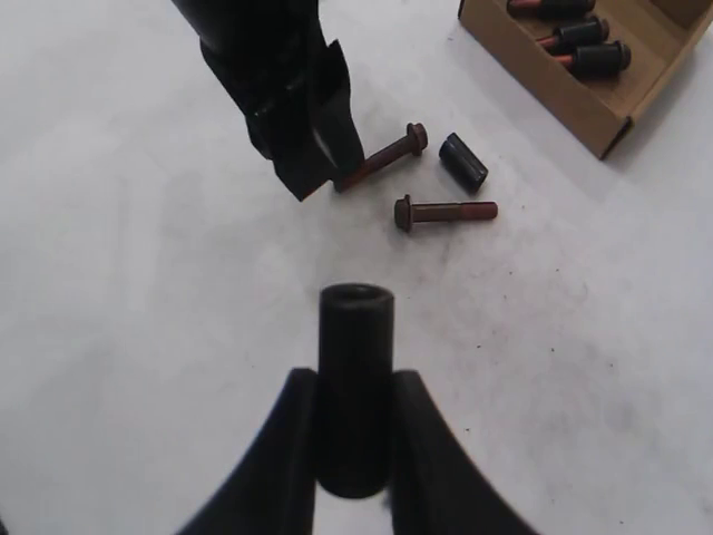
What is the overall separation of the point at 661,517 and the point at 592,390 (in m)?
0.071

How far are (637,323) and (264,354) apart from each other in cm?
22.2

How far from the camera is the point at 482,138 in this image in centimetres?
38.9

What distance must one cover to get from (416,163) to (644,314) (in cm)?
16.9

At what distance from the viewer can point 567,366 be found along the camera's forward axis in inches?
12.84

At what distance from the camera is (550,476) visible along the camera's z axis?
0.988ft

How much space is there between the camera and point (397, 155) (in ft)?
1.205

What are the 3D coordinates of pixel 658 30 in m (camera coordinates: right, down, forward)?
(0.232, -0.165, 0.436)

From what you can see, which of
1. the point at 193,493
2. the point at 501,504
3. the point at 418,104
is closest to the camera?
the point at 501,504

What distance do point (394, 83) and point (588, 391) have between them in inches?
9.48

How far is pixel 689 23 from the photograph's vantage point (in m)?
0.431

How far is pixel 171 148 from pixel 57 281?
0.107 m

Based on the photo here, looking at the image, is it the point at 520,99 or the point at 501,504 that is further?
the point at 520,99

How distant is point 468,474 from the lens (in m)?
0.088

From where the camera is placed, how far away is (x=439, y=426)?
0.100m

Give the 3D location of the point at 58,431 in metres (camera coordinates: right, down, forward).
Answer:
(-0.157, 0.098, 0.296)

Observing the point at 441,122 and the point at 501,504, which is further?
the point at 441,122

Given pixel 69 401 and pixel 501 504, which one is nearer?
pixel 501 504

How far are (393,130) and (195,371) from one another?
0.202 m

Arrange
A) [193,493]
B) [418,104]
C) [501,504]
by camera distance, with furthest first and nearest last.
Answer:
[418,104] → [193,493] → [501,504]

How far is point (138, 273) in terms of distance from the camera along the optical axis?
33.4cm

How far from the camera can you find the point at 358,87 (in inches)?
15.82

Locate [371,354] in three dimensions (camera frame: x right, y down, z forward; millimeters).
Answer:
(3, 21, 109)
